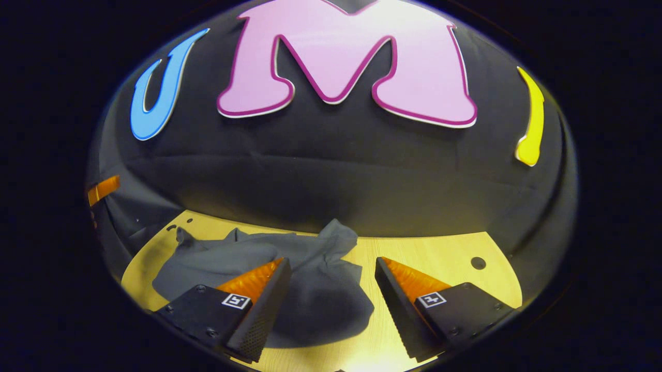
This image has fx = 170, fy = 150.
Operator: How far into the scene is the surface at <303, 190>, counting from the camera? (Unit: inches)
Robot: 11.6 in
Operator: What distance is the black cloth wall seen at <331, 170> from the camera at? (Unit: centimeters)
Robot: 25.8 cm
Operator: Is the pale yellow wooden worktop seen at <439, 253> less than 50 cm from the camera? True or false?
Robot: true
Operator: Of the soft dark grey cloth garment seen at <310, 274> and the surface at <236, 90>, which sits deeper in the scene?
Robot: the soft dark grey cloth garment seen at <310, 274>
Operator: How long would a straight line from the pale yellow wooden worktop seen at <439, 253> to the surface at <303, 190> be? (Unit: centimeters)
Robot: 38.8 cm
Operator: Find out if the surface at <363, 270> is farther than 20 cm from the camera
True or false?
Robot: true
